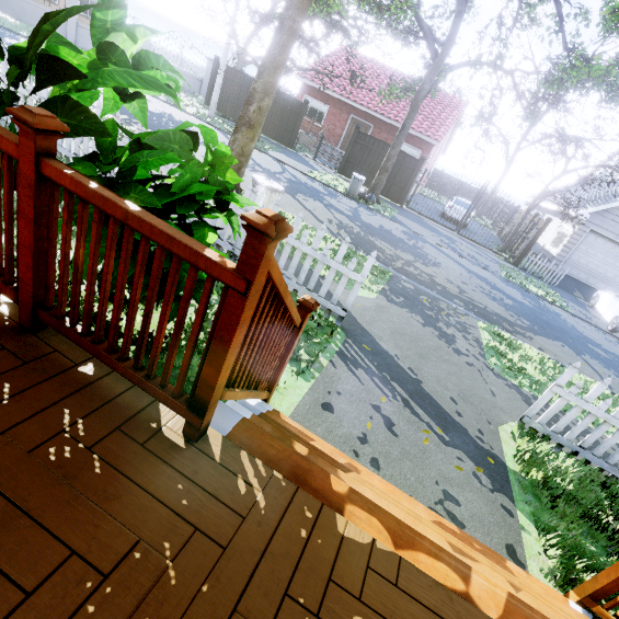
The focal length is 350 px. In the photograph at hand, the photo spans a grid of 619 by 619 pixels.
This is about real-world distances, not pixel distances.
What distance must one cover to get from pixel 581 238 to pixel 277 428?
21440mm

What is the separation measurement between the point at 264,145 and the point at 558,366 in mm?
15754

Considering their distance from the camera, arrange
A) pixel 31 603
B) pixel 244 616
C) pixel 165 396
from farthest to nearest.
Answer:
1. pixel 165 396
2. pixel 244 616
3. pixel 31 603

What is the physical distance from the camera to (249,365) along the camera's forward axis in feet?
6.49

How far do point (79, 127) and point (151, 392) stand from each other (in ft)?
4.24

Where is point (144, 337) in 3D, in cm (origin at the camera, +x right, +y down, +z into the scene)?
(-76, 13, 163)

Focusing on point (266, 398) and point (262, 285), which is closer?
point (262, 285)

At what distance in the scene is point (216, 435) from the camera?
181 cm

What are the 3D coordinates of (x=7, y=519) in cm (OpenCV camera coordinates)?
(-103, 72, 123)

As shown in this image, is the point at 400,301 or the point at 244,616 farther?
the point at 400,301

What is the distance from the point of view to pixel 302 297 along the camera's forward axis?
260cm

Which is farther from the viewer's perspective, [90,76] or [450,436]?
[450,436]

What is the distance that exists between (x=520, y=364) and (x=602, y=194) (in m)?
20.1

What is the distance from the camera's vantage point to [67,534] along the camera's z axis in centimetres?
126

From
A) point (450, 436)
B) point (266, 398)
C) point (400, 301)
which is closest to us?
point (266, 398)

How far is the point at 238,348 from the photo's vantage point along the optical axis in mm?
1542

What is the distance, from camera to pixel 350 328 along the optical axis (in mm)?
5225

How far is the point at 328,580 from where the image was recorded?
1.44m

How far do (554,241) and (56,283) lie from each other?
23.7m

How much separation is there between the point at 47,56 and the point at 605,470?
21.8 ft

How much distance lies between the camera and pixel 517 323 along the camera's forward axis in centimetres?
947

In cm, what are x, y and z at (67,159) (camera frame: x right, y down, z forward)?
(-403, -250, 603)

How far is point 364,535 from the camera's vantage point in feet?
5.43
